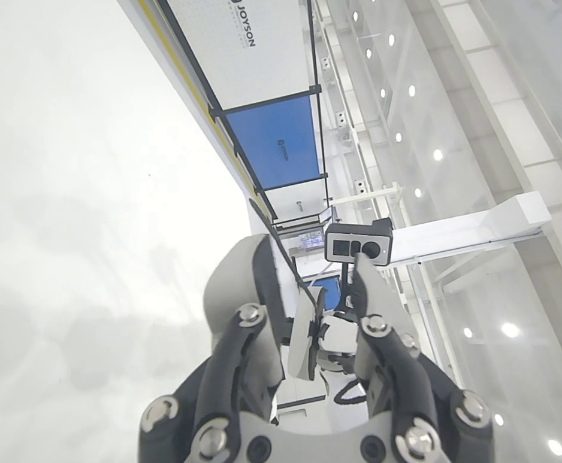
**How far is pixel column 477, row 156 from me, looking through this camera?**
Roughly 3.43 metres.

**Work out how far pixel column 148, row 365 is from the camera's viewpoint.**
Roughly 0.27 metres.

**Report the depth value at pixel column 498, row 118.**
Roughly 2.74 metres.

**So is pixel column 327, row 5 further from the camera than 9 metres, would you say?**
No.

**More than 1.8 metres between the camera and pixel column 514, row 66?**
Yes.

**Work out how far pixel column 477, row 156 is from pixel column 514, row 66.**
Roughly 1.04 metres.

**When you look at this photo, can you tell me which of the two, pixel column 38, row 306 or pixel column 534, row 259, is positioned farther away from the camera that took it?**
Pixel column 534, row 259.

